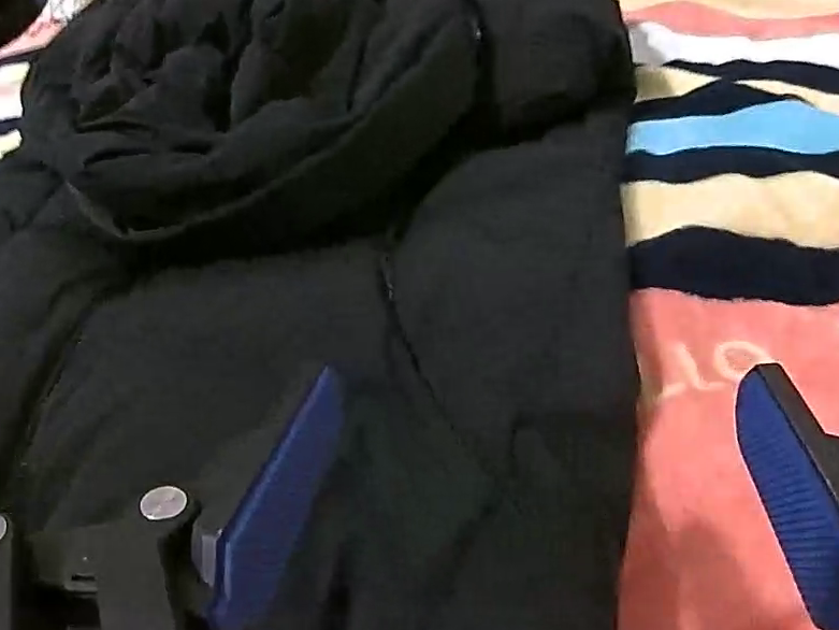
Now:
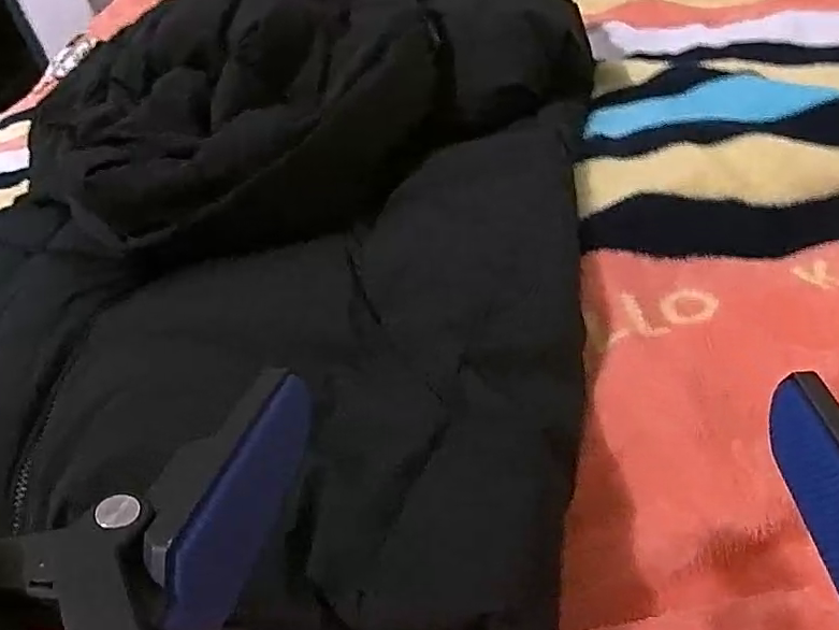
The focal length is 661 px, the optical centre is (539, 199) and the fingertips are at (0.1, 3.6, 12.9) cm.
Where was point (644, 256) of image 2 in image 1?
[693, 298]
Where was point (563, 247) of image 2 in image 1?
[612, 281]
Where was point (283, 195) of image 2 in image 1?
[306, 196]
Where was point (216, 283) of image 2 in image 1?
[229, 294]
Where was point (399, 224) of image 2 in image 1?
[432, 238]
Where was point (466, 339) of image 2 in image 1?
[509, 375]
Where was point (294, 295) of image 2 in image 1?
[320, 319]
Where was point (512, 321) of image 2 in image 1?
[559, 362]
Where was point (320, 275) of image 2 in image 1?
[345, 290]
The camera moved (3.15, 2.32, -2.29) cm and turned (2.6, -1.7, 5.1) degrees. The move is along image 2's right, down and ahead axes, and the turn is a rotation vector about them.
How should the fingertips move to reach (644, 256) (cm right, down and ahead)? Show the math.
In image 1: (693, 298)
Lens distortion: small
With the camera's turn undone = (693, 298) rotated by (-2.6, 1.7, -5.1) degrees = (725, 315)
Disparity in x = 725 - 644 = 81 px
Pixels from centre = 725 - 539 = 186 px
Depth = (focal length * move right - pixels from centre * move ahead) / disparity = (661 * 3.15 - 186 * (-2.29)) / 81 = (2082.15 - (-425.94)) / 81 = 2508.09 / 81 = 31.0 cm
Right of the camera = (x - centre x) * depth / focal length = (644 - 539) * 31.0 / 661 = 4.9 cm
Down from the camera = (y - centre y) * depth / focal length = (256 - 199) * 31.0 / 661 = 2.7 cm
From the fingertips = (right, down, depth) - fingertips = (4.9, 2.7, 31.0) - (0.1, 3.6, 12.9) = (4.8, -0.9, 18.1) cm
Between the fingers? no
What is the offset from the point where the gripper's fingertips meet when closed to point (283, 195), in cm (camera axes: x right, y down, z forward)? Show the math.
In image 1: (306, 196)
Lens distortion: small
With the camera's turn undone = (306, 196) rotated by (-2.6, 1.7, -5.1) degrees = (329, 246)
Disparity in y = 246 - 195 = 51 px
Pixels from centre = 246 - 199 = 47 px
Depth = (focal length * move down - pixels from centre * move ahead) / disparity = (661 * 2.32 - 47 * (-2.29)) / 51 = (1533.52 - (-107.63)) / 51 = 1641.15 / 51 = 32.2 cm
Right of the camera: about -13.2 cm
Down from the camera: about -0.2 cm
From the fingertips = (right, down, depth) - fingertips = (-13.2, -0.2, 32.2) - (0.1, 3.6, 12.9) = (-13.3, -3.8, 19.3) cm
Between the fingers? no
